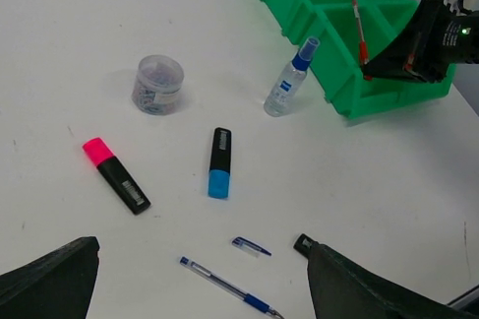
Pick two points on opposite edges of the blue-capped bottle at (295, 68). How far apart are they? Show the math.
Actual size ≈ 12.7 cm
Edge pixels: (271, 115), (313, 36)
Apparent size = √((313 − 271)² + (115 − 36)²) = 89 px
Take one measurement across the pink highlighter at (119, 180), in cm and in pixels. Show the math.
Actual size ≈ 10.5 cm
Edge pixels: (90, 141), (143, 211)
Apparent size = √((143 − 90)² + (211 − 141)²) = 88 px
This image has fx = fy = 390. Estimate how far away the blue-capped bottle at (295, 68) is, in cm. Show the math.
Depth = focal length × actual size / apparent size = 390 × 12.7 / 89 = 55.7 cm
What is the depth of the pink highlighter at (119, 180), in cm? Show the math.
Depth = focal length × actual size / apparent size = 390 × 10.5 / 88 = 46.5 cm
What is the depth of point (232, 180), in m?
0.505
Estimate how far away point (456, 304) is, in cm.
51.8
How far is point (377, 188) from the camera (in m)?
0.573
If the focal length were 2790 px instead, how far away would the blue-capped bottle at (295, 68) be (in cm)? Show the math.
Depth = focal length × actual size / apparent size = 2790 × 12.7 / 89 = 398.1 cm
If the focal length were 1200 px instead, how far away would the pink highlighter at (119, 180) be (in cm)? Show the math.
Depth = focal length × actual size / apparent size = 1200 × 10.5 / 88 = 143.2 cm
